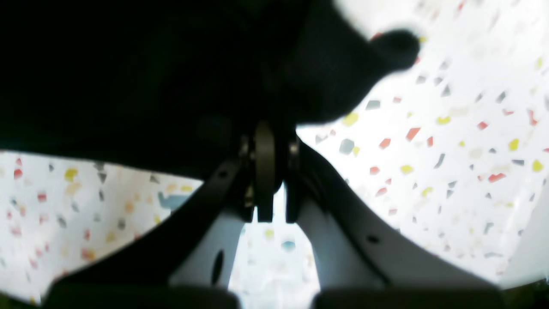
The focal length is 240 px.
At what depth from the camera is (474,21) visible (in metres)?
0.162

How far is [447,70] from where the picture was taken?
0.572 ft

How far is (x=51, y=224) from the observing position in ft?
0.659

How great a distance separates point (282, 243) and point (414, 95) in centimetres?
17.1

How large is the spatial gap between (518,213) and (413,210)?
11.4 cm

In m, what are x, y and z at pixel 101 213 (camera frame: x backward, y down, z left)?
(-0.200, 0.051, 0.148)

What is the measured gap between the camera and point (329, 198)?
7.2cm

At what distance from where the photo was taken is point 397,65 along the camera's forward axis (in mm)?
168

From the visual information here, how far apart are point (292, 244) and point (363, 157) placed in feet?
0.346

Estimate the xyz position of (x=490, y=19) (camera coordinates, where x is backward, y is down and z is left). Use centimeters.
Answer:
(-16.2, -9.5, -15.1)

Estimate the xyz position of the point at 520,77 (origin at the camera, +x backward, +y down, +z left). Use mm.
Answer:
(-179, -60, -191)

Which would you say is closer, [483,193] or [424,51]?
[424,51]

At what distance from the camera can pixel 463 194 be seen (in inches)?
8.62

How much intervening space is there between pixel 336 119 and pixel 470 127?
0.377ft

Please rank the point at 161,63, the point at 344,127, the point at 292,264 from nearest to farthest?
the point at 161,63 < the point at 344,127 < the point at 292,264

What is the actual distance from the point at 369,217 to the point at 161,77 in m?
0.143

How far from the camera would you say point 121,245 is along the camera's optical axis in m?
0.213

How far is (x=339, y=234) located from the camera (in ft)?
0.203

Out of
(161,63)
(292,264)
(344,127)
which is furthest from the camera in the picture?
(292,264)

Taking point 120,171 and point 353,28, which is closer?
point 353,28

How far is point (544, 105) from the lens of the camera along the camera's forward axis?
18.9 cm

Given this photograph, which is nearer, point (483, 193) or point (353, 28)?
point (353, 28)

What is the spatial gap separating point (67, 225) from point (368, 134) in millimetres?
268
